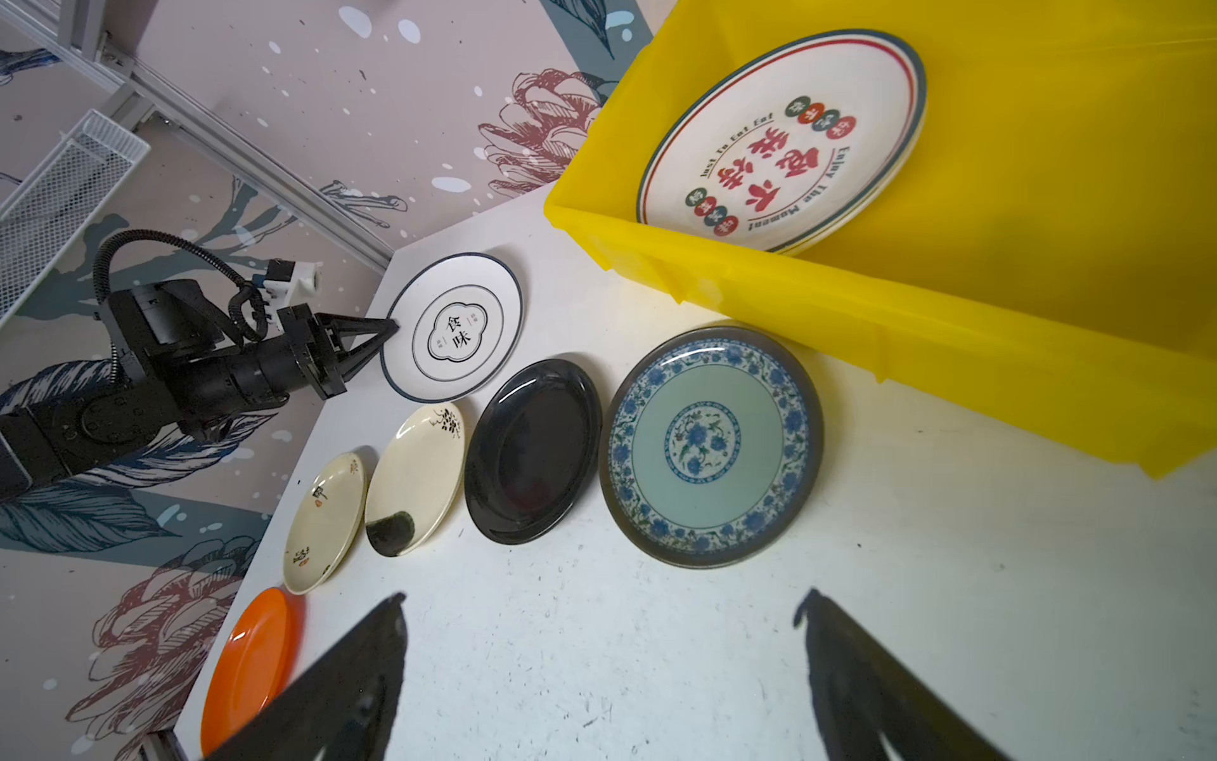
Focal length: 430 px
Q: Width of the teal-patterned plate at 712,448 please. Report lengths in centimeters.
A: 14.6 cm
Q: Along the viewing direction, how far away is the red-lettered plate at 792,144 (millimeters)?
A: 312 mm
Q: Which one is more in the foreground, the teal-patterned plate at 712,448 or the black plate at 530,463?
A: The teal-patterned plate
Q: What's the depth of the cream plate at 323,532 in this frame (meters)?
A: 0.519 m
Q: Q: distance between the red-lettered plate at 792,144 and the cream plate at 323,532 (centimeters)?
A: 62.2 cm
